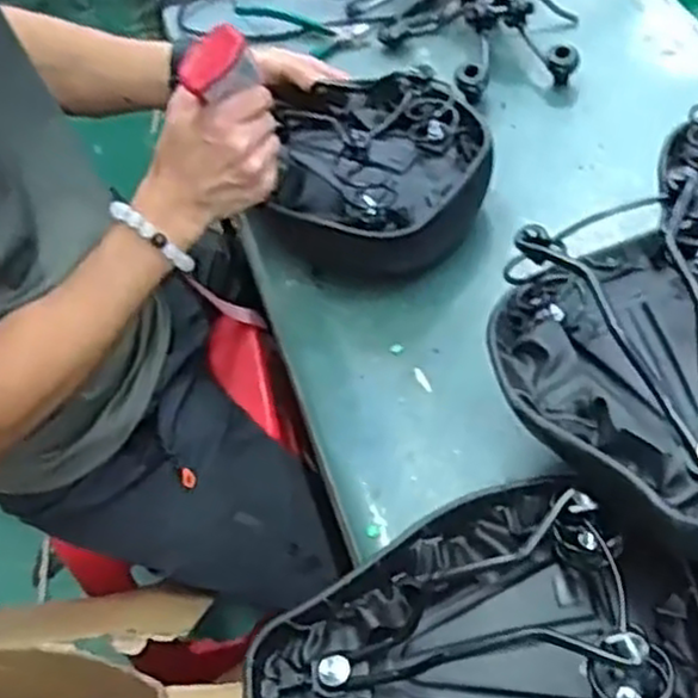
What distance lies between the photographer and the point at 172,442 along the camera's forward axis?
880 millimetres

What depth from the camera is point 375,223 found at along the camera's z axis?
2.402 feet

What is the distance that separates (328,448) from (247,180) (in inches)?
9.00

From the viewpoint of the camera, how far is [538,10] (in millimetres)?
1008

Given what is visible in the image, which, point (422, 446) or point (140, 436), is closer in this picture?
point (422, 446)

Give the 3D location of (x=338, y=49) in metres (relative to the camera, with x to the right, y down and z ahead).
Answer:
(-0.001, -0.324, 1.035)

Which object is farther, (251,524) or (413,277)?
(251,524)

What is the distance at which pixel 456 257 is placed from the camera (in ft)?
2.52

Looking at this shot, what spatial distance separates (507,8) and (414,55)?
127mm

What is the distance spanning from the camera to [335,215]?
2.510 feet

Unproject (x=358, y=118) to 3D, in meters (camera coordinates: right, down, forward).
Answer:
(0.016, -0.205, 0.837)

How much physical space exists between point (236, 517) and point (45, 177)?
1.157 ft

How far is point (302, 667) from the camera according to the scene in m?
0.49

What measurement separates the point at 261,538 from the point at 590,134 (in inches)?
20.96

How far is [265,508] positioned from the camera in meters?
0.89

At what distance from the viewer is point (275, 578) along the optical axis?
34.17 inches

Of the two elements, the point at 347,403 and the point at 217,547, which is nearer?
the point at 347,403

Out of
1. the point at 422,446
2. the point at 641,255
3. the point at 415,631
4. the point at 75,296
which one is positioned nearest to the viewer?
the point at 415,631

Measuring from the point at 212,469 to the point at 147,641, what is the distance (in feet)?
0.59

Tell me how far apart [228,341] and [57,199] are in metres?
0.31

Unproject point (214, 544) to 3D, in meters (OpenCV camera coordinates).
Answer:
(-0.136, 0.205, 0.889)

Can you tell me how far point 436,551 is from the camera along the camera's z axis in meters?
0.51

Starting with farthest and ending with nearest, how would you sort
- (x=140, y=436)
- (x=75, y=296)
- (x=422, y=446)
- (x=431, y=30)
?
(x=431, y=30)
(x=140, y=436)
(x=75, y=296)
(x=422, y=446)
